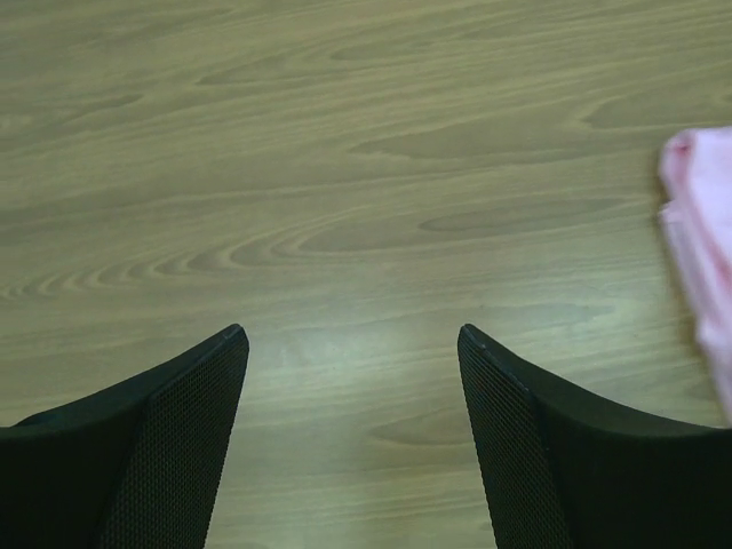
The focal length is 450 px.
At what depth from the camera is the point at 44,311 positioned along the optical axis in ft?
1.188

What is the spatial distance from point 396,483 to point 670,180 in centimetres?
30.2

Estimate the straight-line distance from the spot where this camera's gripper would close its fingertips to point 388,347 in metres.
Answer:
0.183

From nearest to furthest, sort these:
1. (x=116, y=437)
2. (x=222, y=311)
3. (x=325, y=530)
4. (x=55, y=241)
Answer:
(x=116, y=437) → (x=325, y=530) → (x=222, y=311) → (x=55, y=241)

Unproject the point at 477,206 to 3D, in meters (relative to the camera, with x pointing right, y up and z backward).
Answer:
(0.084, 0.057, -0.346)

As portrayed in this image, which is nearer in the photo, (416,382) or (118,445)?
(118,445)

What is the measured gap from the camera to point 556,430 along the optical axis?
7.3 centimetres

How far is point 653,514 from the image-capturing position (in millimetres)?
53

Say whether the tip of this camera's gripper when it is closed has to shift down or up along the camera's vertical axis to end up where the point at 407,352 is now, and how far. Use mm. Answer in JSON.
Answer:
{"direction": "down", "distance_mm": 34}

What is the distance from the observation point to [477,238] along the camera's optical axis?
340 millimetres

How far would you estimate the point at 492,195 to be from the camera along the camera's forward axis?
0.347m

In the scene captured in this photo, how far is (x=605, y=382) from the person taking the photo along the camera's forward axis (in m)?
0.308

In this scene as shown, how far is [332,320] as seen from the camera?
337mm

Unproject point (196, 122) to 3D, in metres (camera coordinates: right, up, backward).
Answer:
(-0.151, 0.137, -0.388)

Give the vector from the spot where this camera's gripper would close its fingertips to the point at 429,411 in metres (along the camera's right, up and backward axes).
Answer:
(0.049, -0.074, -0.166)

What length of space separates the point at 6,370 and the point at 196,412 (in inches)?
13.91

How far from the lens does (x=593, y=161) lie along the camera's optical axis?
34.5cm

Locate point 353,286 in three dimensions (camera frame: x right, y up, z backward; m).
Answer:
(-0.011, -0.005, -0.341)

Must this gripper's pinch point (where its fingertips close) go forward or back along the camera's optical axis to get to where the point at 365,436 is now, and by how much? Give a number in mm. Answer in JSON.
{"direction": "forward", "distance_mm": 167}

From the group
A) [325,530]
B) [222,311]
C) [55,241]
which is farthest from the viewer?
[55,241]

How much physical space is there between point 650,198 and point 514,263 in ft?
0.376

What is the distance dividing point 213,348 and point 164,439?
0.110 ft

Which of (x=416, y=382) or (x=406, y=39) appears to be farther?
(x=406, y=39)

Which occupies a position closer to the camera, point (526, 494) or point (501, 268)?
point (526, 494)

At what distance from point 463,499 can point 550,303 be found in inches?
5.88

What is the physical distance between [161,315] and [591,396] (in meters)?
0.336

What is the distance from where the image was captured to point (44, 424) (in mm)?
70
